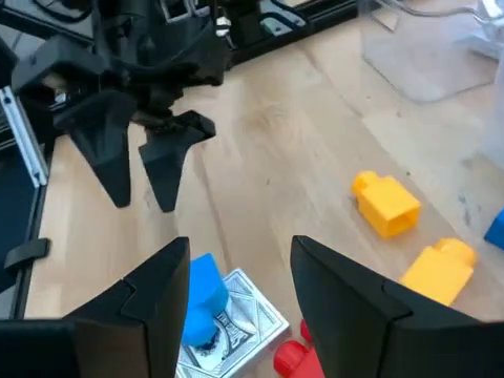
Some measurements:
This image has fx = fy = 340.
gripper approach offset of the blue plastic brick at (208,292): 12.1 centimeters.
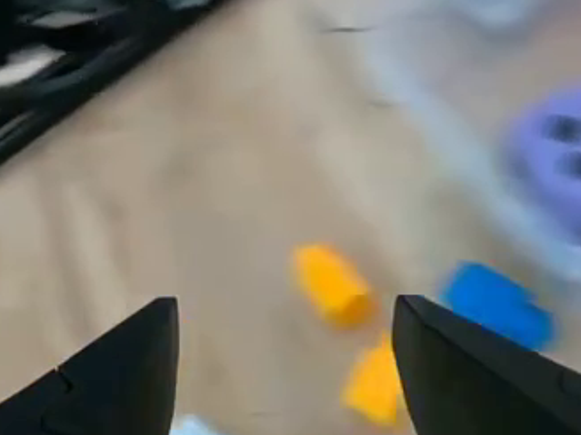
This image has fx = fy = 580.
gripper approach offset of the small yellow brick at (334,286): 24.7 centimeters.
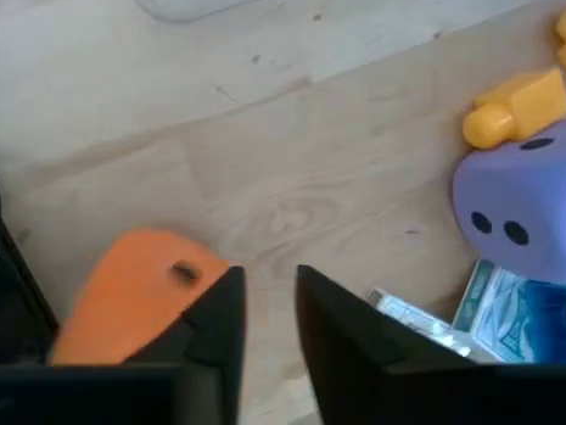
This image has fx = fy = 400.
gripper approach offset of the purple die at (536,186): 12.0 centimeters.
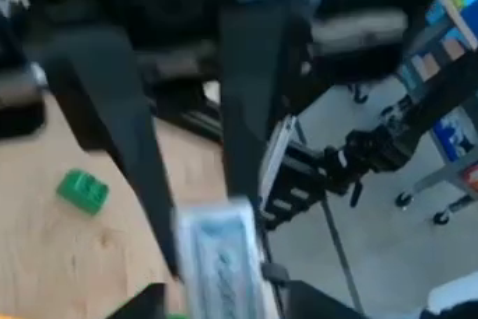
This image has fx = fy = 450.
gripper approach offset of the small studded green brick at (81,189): 36.1 centimeters.
